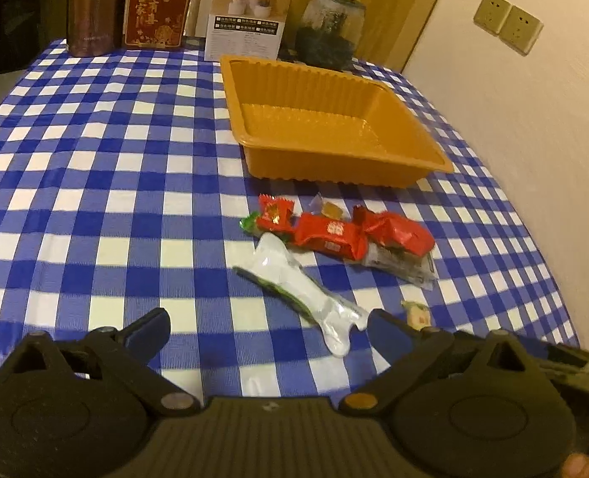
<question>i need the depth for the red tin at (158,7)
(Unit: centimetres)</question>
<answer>38.8</answer>
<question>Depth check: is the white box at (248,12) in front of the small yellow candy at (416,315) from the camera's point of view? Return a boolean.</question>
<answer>false</answer>
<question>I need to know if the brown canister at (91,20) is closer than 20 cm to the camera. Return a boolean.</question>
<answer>false</answer>
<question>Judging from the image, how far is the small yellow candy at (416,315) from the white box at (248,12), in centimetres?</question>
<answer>50.8</answer>
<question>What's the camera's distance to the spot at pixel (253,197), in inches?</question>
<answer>12.3</answer>
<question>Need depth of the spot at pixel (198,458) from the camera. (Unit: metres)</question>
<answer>0.043</answer>
